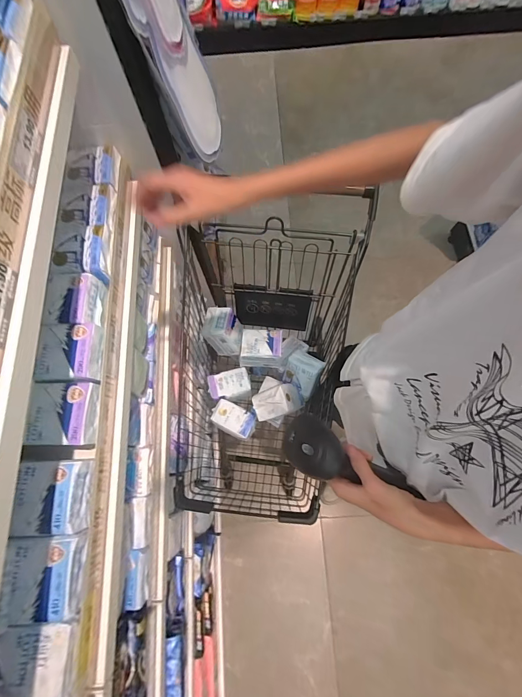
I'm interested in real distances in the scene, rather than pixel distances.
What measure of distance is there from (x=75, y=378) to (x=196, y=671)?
0.987m

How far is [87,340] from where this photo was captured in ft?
1.687

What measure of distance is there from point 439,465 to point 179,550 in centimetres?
79.6

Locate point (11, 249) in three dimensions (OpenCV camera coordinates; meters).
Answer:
(-0.277, -0.110, 0.347)

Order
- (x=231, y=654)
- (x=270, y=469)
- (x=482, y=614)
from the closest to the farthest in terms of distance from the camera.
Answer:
1. (x=270, y=469)
2. (x=231, y=654)
3. (x=482, y=614)

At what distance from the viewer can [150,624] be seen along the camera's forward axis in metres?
0.654

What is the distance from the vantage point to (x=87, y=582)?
45.1 centimetres

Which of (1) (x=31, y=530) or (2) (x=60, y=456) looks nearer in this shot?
(1) (x=31, y=530)

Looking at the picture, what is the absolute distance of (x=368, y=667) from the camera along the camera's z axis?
1.190 meters

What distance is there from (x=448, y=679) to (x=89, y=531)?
63.41 inches

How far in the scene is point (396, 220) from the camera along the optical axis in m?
1.803

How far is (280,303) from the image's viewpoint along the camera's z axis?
3.014 ft

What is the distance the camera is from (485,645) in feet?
4.187

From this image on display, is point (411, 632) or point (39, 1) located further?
point (411, 632)

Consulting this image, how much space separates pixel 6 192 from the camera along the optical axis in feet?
1.142

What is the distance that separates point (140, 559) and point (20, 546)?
0.283m

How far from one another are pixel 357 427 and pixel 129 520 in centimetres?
48.6

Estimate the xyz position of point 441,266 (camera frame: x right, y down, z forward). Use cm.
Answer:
(103.9, -47.0, 179.8)

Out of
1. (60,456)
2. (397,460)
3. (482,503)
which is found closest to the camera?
(482,503)

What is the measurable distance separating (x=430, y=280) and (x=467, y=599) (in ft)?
5.040

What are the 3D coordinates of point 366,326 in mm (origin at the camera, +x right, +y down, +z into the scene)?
(569, -118, 1687)

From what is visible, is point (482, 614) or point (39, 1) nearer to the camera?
point (39, 1)

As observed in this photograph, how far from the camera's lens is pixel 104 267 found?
0.568 meters
